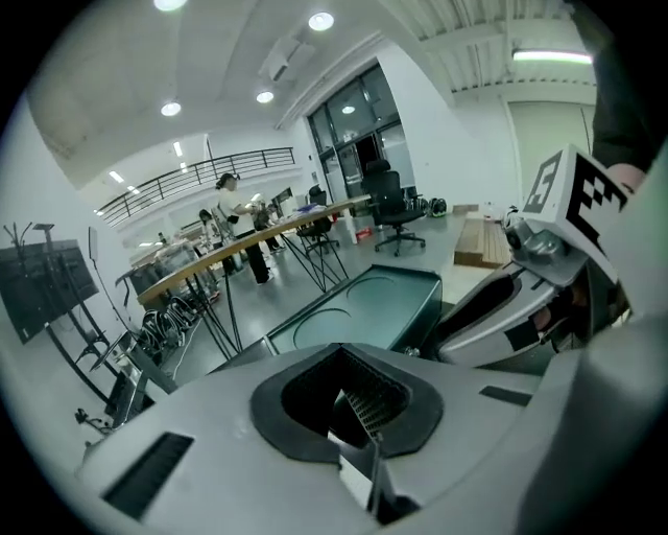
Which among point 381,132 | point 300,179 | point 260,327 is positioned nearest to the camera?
point 260,327

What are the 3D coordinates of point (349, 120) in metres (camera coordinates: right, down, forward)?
(0.355, -4.635, 3.914)

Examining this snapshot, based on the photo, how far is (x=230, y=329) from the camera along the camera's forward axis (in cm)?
141.7

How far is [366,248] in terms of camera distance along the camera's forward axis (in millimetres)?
2407

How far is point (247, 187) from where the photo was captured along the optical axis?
4773 mm

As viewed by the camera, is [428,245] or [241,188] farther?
[241,188]

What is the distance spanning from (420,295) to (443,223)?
3.239m

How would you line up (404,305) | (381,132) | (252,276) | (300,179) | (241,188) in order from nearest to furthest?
(404,305) < (252,276) < (381,132) < (241,188) < (300,179)

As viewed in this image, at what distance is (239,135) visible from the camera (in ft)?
13.689

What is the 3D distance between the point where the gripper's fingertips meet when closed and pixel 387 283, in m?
0.161

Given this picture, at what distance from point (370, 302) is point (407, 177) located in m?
4.676

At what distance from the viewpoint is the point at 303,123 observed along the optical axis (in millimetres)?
4515

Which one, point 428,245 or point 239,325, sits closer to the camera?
point 239,325

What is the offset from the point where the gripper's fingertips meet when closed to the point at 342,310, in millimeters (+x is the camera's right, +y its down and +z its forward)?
(-1, 10, 111)

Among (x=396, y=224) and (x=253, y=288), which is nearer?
(x=396, y=224)

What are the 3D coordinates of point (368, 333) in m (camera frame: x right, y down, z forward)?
(0.036, 0.078, 0.173)

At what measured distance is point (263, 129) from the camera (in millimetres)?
4579

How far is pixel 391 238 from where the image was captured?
81.99 inches

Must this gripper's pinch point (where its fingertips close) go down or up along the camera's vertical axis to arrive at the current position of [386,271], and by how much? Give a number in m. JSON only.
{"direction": "up", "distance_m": 0.045}

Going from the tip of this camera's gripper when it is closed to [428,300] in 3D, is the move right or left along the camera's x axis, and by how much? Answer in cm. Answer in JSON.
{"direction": "right", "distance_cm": 11.4}

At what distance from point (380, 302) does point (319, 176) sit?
20.649 feet

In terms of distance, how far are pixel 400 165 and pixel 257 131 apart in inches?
212.59

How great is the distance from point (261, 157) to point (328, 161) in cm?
254.4

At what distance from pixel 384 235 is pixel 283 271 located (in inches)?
73.06

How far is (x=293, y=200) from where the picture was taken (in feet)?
20.041

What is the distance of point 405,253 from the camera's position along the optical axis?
1.905m

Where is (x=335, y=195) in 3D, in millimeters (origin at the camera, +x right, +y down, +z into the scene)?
(-91, -2753, 5802)
